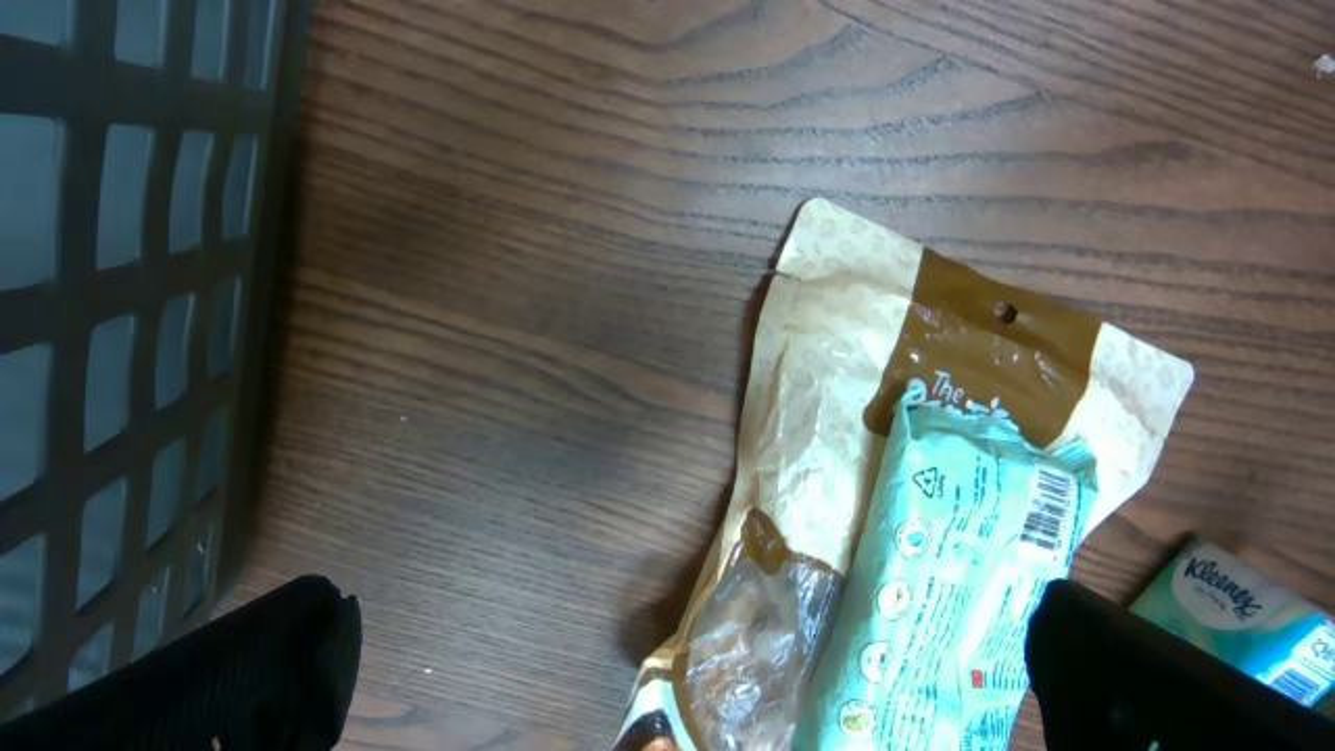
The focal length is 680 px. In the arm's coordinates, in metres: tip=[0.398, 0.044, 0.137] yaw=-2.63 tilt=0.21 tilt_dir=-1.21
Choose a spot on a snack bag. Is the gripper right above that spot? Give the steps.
Snack bag: pixel (891, 326)
Where the gripper would land: (655, 371)
Gap right in the image ~ 0.074 m
Gap up in the image ~ 0.019 m
Image right, in the arm's axes = (cos(yaw), sin(yaw)) = (cos(-2.63), sin(-2.63)) = (-0.872, -0.490)
Image up, in the arm's axes = (-sin(yaw), cos(yaw)) = (0.490, -0.872)
Move = gap right * image right + gap up * image up = 0.074 * (-0.872, -0.490) + 0.019 * (0.490, -0.872) = (-0.055, -0.053) m
New position = tip + move = (0.398, 0.044) + (-0.055, -0.053) = (0.343, -0.009) m
Length of the move = sqrt((-0.055)**2 + (-0.053)**2) = 0.076 m
Lined up (within 0.02 m)? 0.076 >= 0.02, so no
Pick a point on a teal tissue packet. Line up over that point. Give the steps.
Teal tissue packet: pixel (981, 501)
Where the gripper would land: (655, 371)
Gap right in the image ~ 0.099 m
Gap up in the image ~ -0.030 m
Image right, in the arm's axes = (cos(yaw), sin(yaw)) = (cos(-2.63), sin(-2.63)) = (-0.872, -0.490)
Image up, in the arm's axes = (-sin(yaw), cos(yaw)) = (0.490, -0.872)
Move = gap right * image right + gap up * image up = 0.099 * (-0.872, -0.490) + (-0.030) * (0.490, -0.872) = (-0.101, -0.022) m
New position = tip + move = (0.398, 0.044) + (-0.101, -0.022) = (0.297, 0.022) m
Length of the move = sqrt((-0.101)**2 + (-0.022)**2) = 0.103 m
Lined up before the move (within 0.02 m)? 0.103 >= 0.02, so no
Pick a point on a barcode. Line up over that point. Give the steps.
Barcode: pixel (1054, 489)
Where the gripper would land: (655, 371)
Gap right in the image ~ 0.127 m
Gap up in the image ~ -0.030 m
Image right, in the arm's axes = (cos(yaw), sin(yaw)) = (cos(-2.63), sin(-2.63)) = (-0.872, -0.490)
Image up, in the arm's axes = (-sin(yaw), cos(yaw)) = (0.490, -0.872)
Move = gap right * image right + gap up * image up = 0.127 * (-0.872, -0.490) + (-0.030) * (0.490, -0.872) = (-0.125, -0.036) m
New position = tip + move = (0.398, 0.044) + (-0.125, -0.036) = (0.273, 0.008) m
Length of the move = sqrt((-0.125)**2 + (-0.036)**2) = 0.130 m
Lined up before the move (within 0.02 m)? 0.130 >= 0.02, so no
